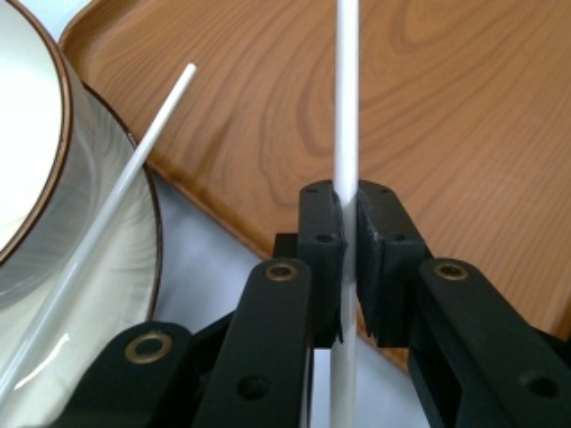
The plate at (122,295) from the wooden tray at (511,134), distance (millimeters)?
about 194 millimeters
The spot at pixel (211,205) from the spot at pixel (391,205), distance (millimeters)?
about 101 millimeters
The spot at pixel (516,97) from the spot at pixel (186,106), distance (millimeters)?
about 165 millimeters
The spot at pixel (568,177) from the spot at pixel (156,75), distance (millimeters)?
about 208 millimeters
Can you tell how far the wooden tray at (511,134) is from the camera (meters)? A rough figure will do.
about 0.18 meters
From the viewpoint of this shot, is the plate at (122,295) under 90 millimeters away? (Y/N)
N
